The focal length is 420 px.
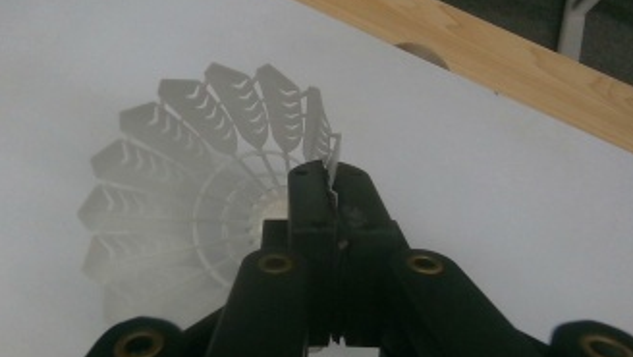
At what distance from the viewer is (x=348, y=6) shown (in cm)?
31.9

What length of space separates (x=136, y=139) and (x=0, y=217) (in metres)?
0.074

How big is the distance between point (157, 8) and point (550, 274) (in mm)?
266

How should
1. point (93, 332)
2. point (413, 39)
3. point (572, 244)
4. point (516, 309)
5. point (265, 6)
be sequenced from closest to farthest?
point (93, 332), point (516, 309), point (572, 244), point (265, 6), point (413, 39)

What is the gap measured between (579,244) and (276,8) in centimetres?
22.6

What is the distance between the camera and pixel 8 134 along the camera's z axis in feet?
0.606

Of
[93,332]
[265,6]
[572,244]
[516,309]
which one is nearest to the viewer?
[93,332]

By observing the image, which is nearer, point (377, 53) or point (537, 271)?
point (537, 271)

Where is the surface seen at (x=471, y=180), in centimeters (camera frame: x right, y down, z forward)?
(8.7, 0.1, 24.5)

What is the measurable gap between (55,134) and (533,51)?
0.347 metres

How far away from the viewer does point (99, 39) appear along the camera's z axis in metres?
0.222

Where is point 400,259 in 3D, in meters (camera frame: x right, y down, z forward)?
(0.015, 0.014, 0.075)

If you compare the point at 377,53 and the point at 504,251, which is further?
the point at 377,53

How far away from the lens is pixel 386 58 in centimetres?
27.2

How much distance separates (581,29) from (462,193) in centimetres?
149.4

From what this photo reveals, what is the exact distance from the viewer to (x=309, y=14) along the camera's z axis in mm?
273

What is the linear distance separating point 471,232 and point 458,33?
18.0 cm

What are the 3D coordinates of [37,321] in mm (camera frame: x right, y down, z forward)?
(-110, 56, 156)

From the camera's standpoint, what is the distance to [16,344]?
0.151 meters

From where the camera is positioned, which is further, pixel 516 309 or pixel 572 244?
pixel 572 244

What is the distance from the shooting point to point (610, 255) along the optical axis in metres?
0.246

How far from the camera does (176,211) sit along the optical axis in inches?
6.36

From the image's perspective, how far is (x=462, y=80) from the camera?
28.1 cm
